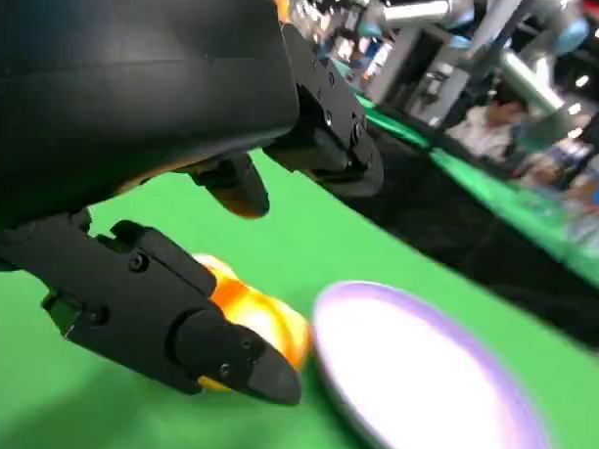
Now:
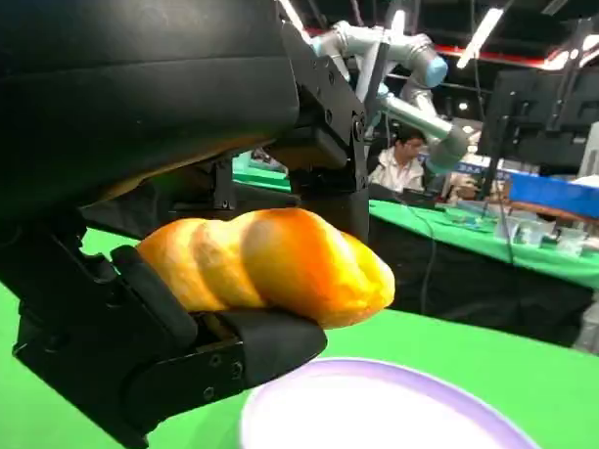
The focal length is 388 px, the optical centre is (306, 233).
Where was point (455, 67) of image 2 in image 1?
[593, 35]
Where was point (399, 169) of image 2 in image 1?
[485, 132]
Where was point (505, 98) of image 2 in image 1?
out of view
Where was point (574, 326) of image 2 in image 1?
[598, 340]
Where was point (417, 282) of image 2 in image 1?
[464, 250]
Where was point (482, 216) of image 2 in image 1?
[553, 208]
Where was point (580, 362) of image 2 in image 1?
[591, 371]
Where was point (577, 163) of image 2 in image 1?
out of view
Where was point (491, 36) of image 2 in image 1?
out of view
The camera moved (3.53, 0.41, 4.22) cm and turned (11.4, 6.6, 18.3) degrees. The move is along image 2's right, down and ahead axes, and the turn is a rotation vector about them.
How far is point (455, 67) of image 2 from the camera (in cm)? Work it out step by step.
Match in image 1: (593, 35)
Lens distortion: small
With the camera's turn undone = (593, 35) rotated by (-11.4, -6.6, -18.3) degrees = (456, 72)
Shift in y = 72 - 67 = 5 px, too small to triangulate
Depth by eye ≈ 528.3 cm
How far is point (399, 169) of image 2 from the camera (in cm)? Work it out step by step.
Match in image 1: (485, 132)
Lens distortion: small
With the camera's turn undone = (485, 132) rotated by (-11.4, -6.6, -18.3) degrees = (403, 173)
Shift in x = 403 - 399 = 4 px, too small to triangulate
Depth by eye ≈ 284.9 cm
